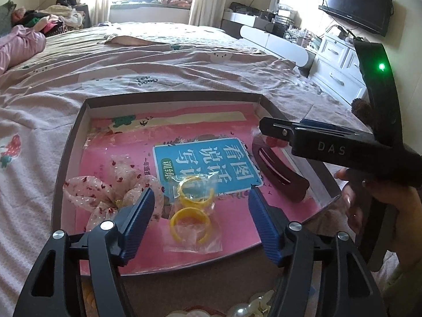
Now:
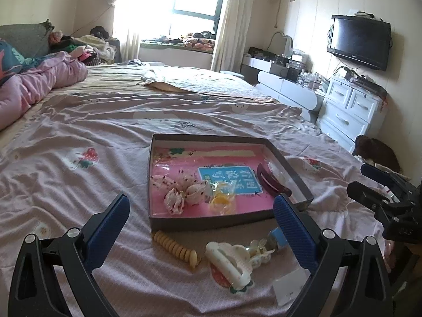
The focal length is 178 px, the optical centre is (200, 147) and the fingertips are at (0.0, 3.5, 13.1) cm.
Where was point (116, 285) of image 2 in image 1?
out of view
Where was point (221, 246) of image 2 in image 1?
out of view
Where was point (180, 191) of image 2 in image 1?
[115, 202]
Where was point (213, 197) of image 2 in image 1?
[176, 208]
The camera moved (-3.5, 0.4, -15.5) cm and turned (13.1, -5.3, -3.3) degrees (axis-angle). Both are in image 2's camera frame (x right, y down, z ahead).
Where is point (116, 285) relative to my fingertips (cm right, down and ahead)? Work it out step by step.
Same point in image 1: out of view, so can't triangulate
Depth by eye: about 13.9 cm
Right of the camera: about -9.4 cm
Down from the camera: about 15.7 cm
From the fingertips = (right, down, depth) - fingertips = (-9.4, 15.7, 13.9) - (0.0, 3.5, 13.1) = (-9.4, 12.2, 0.8) cm
If I closed now, would that point be between the fingertips? no
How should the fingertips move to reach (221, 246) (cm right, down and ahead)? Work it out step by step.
Same point in image 1: out of view, so can't triangulate
Depth by eye: about 20.5 cm
Right of the camera: about 2.8 cm
Down from the camera: about 12.9 cm
From the fingertips = (right, down, depth) - fingertips = (2.8, 12.9, 20.5) - (0.0, 3.5, 13.1) = (2.8, 9.4, 7.4) cm
If I closed now, would that point be between the fingertips? no
